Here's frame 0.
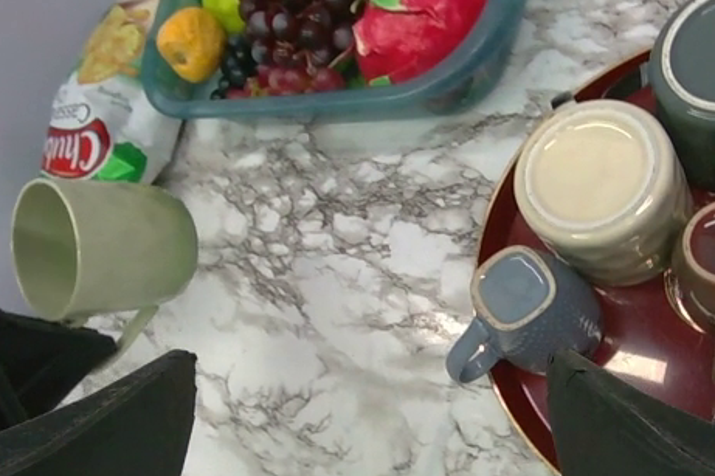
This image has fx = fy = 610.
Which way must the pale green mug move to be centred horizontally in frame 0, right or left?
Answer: right
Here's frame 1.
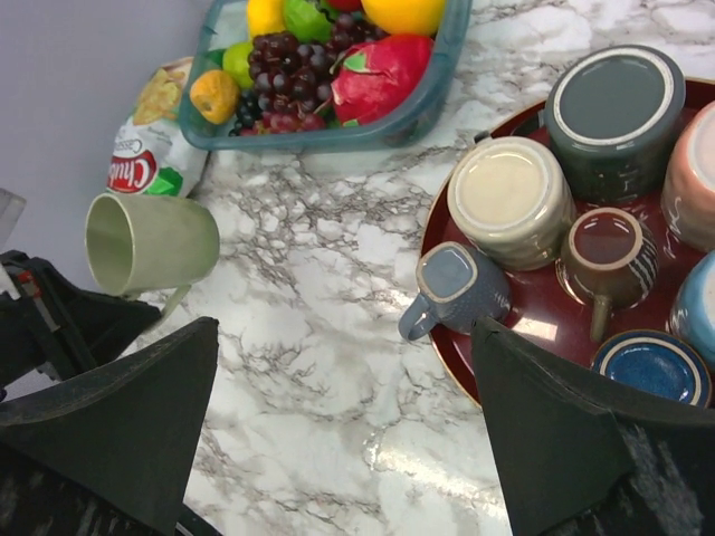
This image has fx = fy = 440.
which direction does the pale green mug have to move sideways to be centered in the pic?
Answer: right
